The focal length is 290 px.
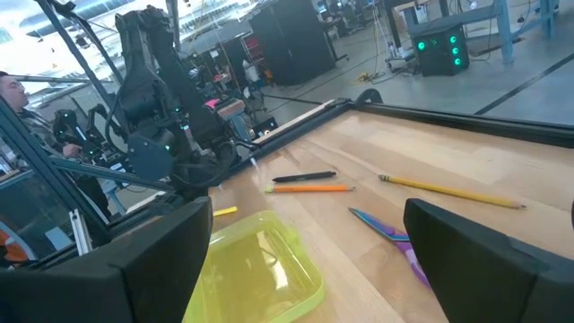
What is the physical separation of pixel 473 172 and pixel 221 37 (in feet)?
13.74

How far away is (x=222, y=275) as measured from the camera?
0.40 meters

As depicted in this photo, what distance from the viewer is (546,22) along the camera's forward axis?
3.10 metres

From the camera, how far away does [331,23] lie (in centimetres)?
433.1

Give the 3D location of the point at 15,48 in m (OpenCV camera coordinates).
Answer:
(-3.058, -1.267, 3.264)

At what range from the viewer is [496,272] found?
0.07 m

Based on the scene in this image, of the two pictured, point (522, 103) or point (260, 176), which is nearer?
point (260, 176)

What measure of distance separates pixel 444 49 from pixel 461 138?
125.10 inches

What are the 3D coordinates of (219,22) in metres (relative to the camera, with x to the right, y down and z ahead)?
(-0.920, -1.885, 3.980)

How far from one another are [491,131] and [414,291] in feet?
0.98

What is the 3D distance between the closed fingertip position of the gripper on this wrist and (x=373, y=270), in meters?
0.23

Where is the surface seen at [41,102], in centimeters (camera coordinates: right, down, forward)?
(-249.8, -58.7, 294.2)

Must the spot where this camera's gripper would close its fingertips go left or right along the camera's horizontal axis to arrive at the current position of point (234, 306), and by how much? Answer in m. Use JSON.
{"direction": "left", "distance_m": 0.072}

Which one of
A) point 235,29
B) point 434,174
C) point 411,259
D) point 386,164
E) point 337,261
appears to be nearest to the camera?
point 411,259

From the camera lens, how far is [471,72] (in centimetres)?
293.0

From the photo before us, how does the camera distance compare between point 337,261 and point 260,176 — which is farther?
point 260,176

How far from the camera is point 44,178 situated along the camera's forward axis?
62.3 centimetres

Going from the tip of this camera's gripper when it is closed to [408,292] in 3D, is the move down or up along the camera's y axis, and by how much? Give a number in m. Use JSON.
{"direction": "down", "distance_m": 0.104}

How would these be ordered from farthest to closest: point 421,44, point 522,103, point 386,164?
point 421,44 > point 522,103 > point 386,164

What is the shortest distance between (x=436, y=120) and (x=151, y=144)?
19.20 inches

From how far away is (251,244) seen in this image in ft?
1.45

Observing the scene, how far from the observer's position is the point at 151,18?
0.57 meters

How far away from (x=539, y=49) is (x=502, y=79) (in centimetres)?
66.6

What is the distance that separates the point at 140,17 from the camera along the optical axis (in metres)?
0.55

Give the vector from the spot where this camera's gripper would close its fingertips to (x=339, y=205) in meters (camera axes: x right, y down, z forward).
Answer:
(0.069, 0.050, 0.330)

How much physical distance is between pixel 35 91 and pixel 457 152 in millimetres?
3792

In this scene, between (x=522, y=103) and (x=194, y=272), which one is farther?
(x=522, y=103)
